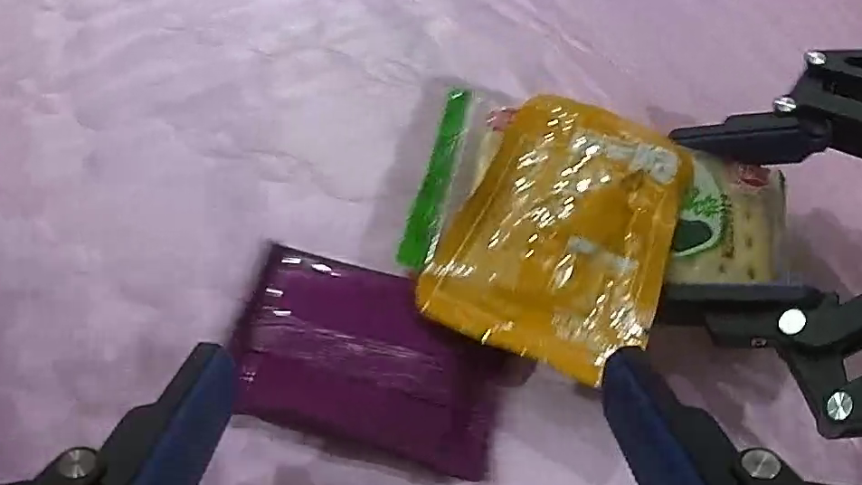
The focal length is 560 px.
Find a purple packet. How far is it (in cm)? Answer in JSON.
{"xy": [333, 348], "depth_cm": 14.2}
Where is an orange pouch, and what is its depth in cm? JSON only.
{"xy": [549, 267], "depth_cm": 14.0}
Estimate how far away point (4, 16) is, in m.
0.205
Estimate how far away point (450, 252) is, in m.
0.145
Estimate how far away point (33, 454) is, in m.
0.117
